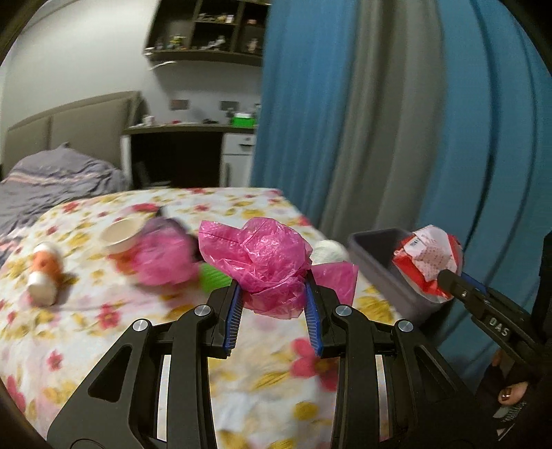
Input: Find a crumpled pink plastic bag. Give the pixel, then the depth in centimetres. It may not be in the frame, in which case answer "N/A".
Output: column 259, row 255, 9.9 centimetres
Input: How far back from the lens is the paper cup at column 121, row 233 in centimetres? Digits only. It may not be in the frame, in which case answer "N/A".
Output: 24.5
